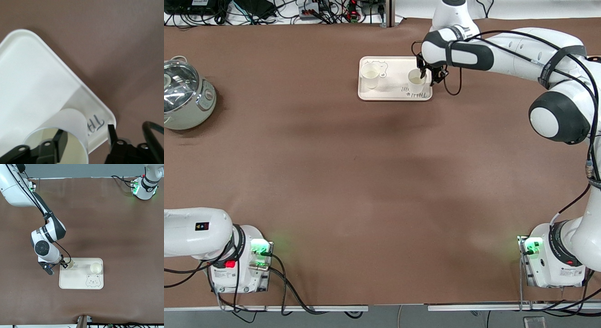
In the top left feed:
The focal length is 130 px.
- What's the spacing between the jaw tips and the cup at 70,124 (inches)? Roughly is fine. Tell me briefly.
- Approximately 1 inch.
